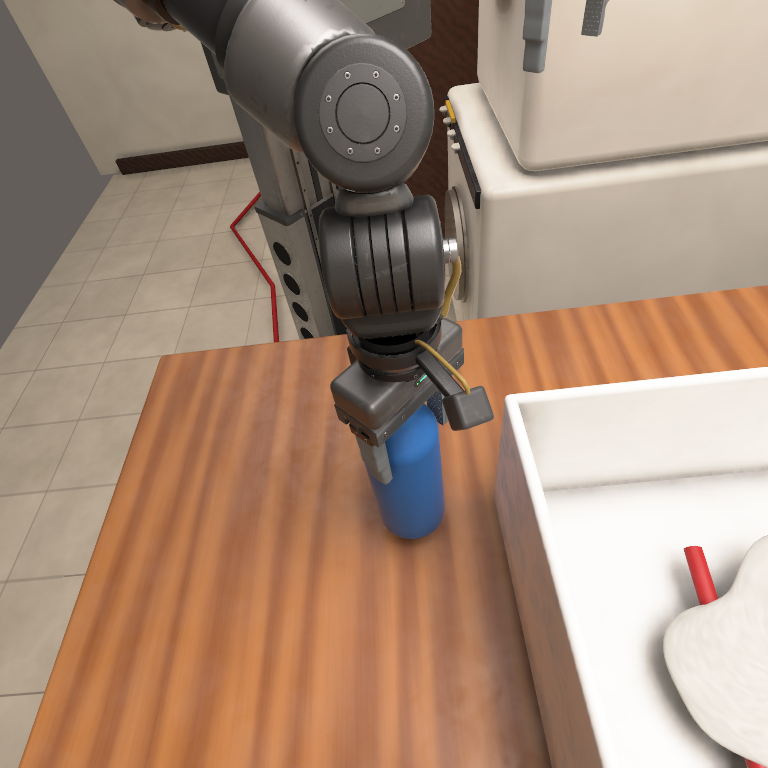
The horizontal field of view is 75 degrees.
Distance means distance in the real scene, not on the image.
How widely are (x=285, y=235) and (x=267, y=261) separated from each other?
154.2 centimetres

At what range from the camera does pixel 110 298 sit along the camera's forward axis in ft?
8.28

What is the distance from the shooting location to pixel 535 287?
138.5 centimetres

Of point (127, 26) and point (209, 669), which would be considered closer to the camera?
point (209, 669)

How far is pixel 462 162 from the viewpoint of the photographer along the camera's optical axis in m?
1.36

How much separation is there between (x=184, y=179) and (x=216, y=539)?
130.08 inches

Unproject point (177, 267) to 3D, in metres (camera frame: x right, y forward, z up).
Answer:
(-1.094, 2.640, 0.617)

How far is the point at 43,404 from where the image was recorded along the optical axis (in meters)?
2.08

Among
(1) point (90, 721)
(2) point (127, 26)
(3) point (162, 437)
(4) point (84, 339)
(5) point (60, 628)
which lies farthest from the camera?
(2) point (127, 26)

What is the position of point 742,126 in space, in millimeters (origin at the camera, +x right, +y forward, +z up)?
(798, 1109, 573)

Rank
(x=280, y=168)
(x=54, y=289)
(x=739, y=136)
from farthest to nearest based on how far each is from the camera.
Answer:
1. (x=54, y=289)
2. (x=739, y=136)
3. (x=280, y=168)

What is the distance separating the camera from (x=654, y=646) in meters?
0.49

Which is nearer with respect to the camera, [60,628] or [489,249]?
[489,249]

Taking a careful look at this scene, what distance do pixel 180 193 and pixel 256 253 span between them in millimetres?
991

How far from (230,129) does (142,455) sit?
323.1cm

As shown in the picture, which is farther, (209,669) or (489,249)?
(489,249)

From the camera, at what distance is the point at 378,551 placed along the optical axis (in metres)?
0.60

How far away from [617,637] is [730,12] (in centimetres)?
114.2

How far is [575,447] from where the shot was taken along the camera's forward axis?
53.5cm

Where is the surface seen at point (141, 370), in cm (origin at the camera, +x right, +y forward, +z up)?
(-104.6, 214.9, 5.8)

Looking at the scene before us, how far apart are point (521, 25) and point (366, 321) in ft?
3.35

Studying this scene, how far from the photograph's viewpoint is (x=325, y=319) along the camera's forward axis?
132.3 centimetres

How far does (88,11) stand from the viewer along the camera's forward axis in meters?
2.82
